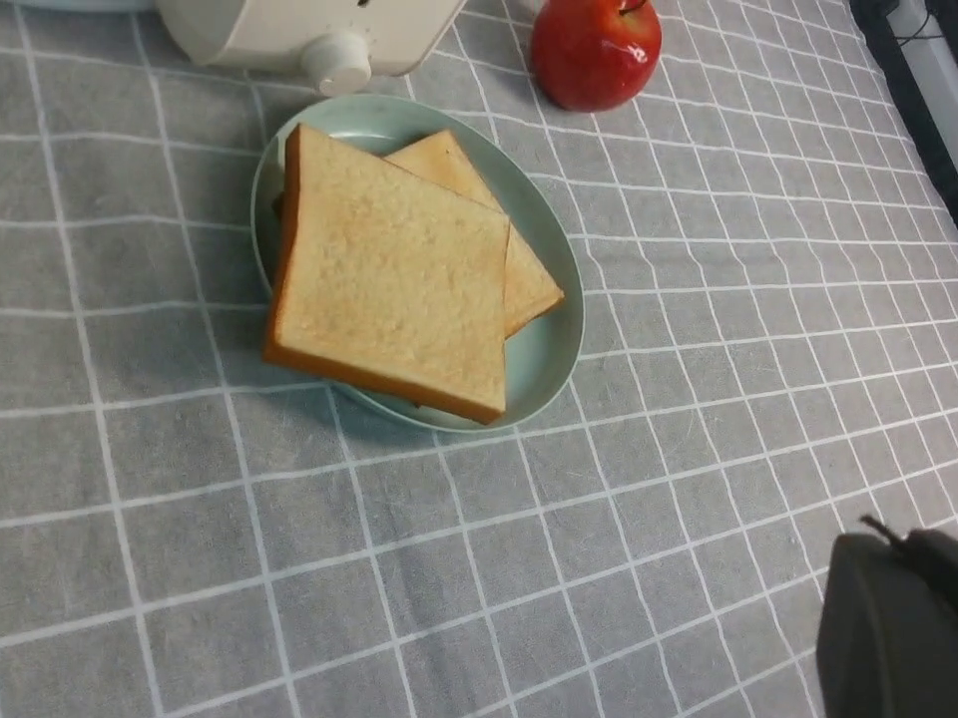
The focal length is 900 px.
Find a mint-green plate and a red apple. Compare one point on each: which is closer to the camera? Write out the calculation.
Mint-green plate: pixel (376, 123), depth ≈ 47.2 cm
Red apple: pixel (598, 36), depth ≈ 53.5 cm
Depths: 47.2 < 53.5
Closer: mint-green plate
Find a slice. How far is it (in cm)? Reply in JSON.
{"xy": [385, 320], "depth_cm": 40.1}
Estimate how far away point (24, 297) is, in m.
0.339
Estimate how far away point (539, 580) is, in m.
0.455
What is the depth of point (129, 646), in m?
0.322
